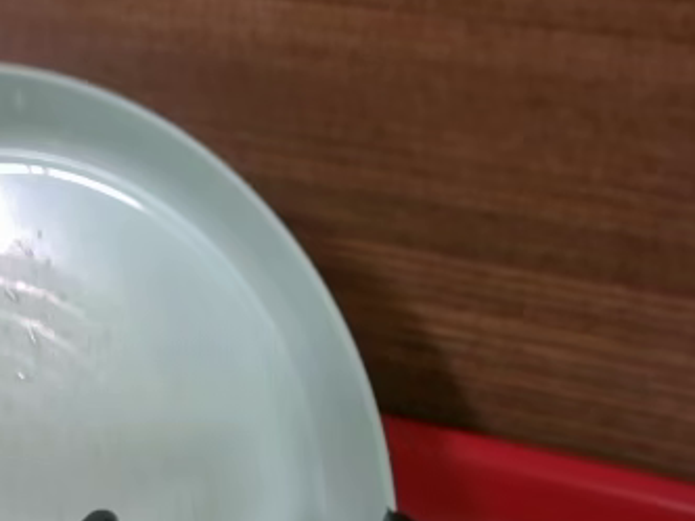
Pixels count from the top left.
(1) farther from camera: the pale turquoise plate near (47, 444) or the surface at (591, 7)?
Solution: the surface at (591, 7)
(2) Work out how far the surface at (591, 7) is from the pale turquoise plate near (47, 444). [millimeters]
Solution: approximately 173 millimeters
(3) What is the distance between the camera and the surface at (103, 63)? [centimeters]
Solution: approximately 18.3 centimeters
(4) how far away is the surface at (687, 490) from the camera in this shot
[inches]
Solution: approximately 5.3 inches
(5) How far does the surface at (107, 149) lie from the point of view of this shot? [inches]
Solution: approximately 5.5 inches
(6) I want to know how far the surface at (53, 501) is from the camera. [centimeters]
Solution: approximately 13.7 centimeters
